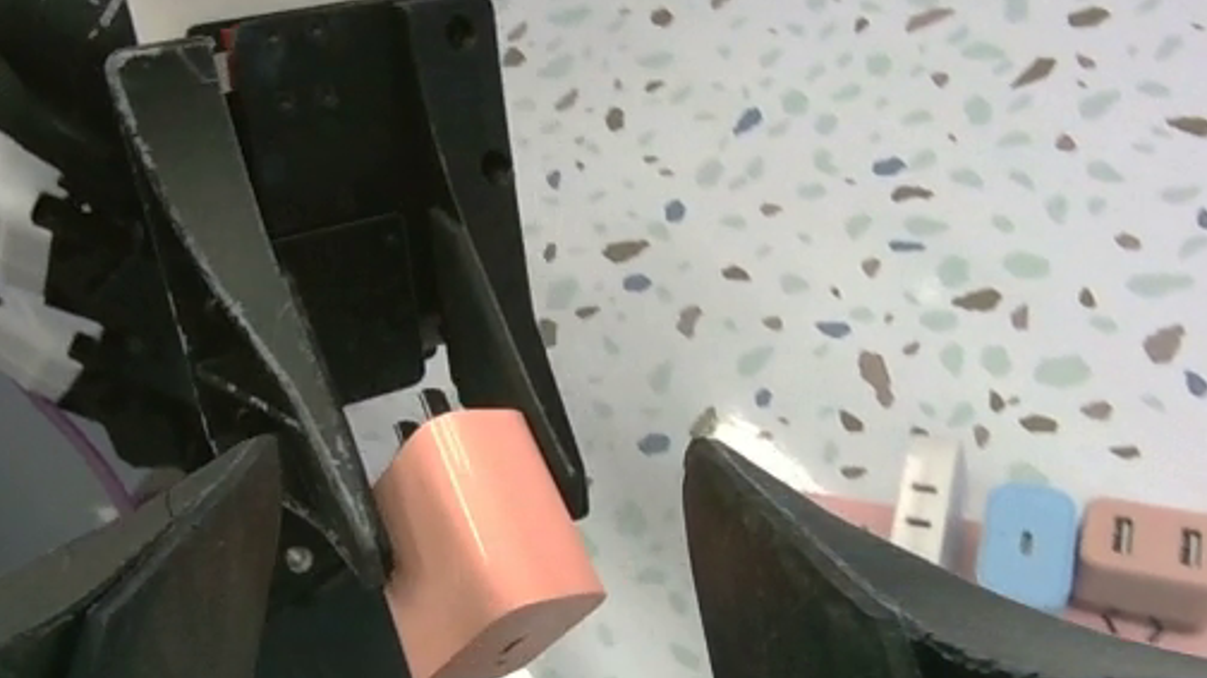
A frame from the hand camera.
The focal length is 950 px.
[INFO] the blue block at pixel [1026, 561] distance from lens (m): 0.307
[INFO] depth at the small pink-orange block at pixel [494, 580] (m): 0.165
[INFO] line length the blue block at pixel [1026, 561] to the small pink-orange block at pixel [494, 580] (m): 0.228
[INFO] width of the small pink-orange block at pixel [494, 580] in scene (m): 0.037
[INFO] the small pink-orange block at pixel [494, 580] end-to-end length (m): 0.052
